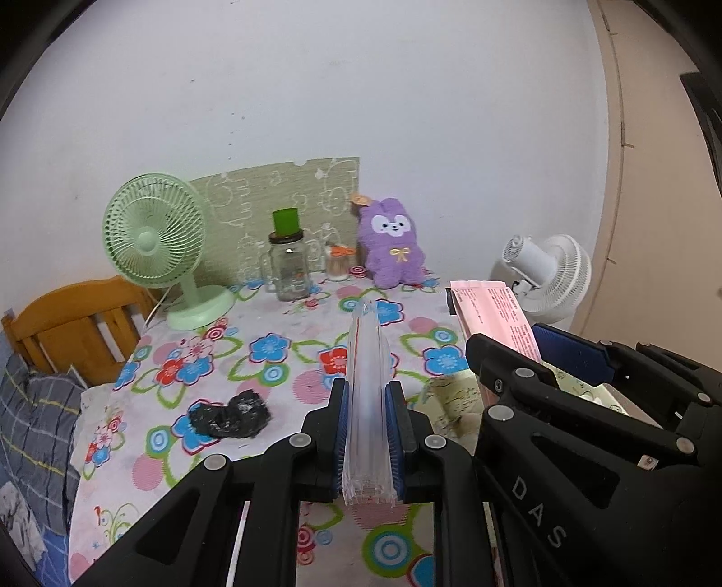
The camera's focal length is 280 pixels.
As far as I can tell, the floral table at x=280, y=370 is 40 centimetres from the camera.
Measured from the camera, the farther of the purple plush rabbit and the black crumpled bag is the purple plush rabbit.
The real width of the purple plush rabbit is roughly 12 centimetres.
